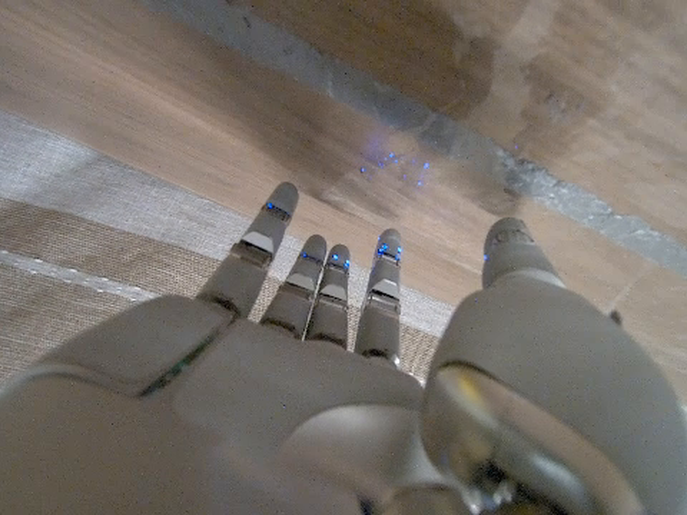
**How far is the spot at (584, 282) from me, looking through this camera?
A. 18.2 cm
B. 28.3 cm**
A

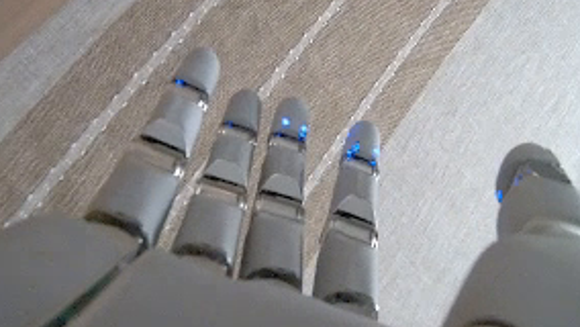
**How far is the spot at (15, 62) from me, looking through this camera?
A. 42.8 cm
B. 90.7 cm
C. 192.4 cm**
A

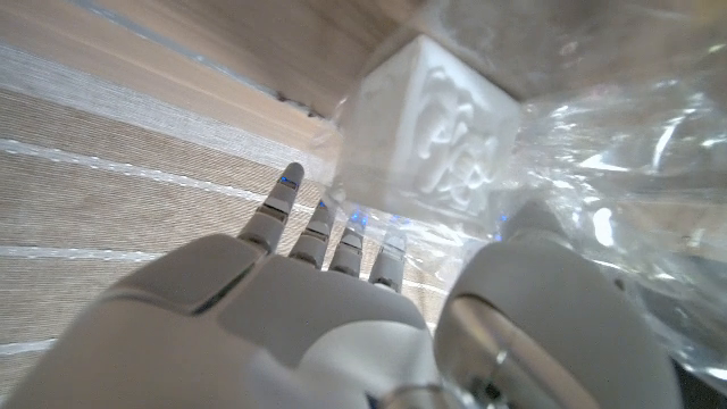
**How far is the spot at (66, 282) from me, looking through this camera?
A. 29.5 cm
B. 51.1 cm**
A

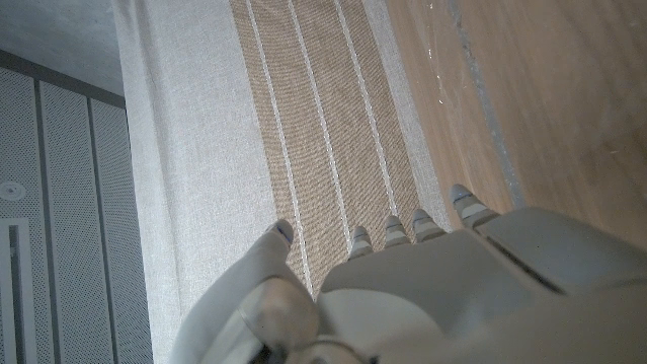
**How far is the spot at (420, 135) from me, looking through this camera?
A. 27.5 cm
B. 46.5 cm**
B

